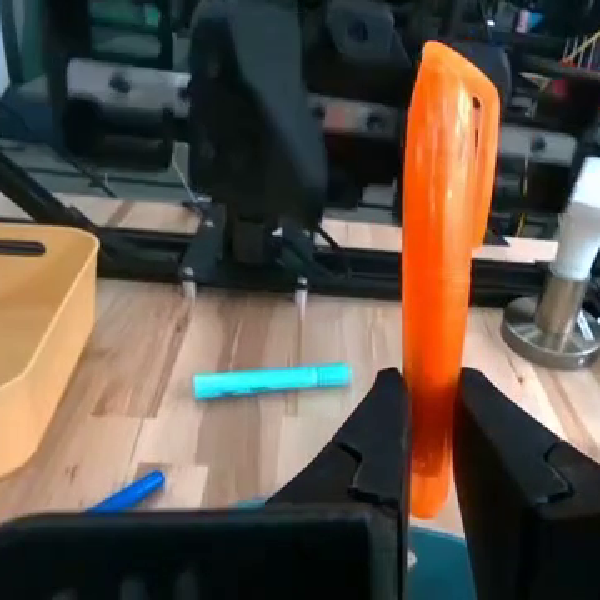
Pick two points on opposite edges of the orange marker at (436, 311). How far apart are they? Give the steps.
True size: about 8.1 cm
Edge pixels: (418, 515), (459, 55)
Apparent size = sqrt((459 - 418)^2 + (515 - 55)^2) = 462 px
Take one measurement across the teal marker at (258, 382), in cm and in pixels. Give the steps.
True size: about 12.1 cm
Edge pixels: (193, 387), (351, 375)
Apparent size = sqrt((351 - 193)^2 + (387 - 375)^2) = 158 px
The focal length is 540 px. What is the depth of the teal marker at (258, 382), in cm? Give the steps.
Depth = focal length * true size / apparent size = 540 * 12.1 / 158 = 41.4 cm
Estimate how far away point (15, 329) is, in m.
0.435
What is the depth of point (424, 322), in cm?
9.4
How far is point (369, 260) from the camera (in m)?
0.600
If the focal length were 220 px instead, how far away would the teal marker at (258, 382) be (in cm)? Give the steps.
Depth = focal length * true size / apparent size = 220 * 12.1 / 158 = 16.8 cm
